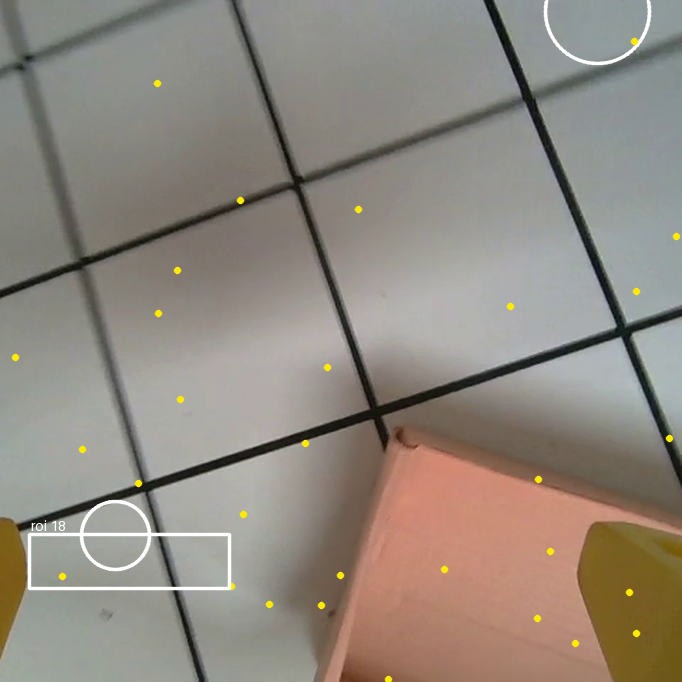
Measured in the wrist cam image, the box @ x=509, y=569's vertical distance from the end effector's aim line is 9.8 centimetres down.
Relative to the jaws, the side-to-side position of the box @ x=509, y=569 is 8.0 centimetres to the right.
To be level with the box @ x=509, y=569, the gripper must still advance 8.4 centimetres.
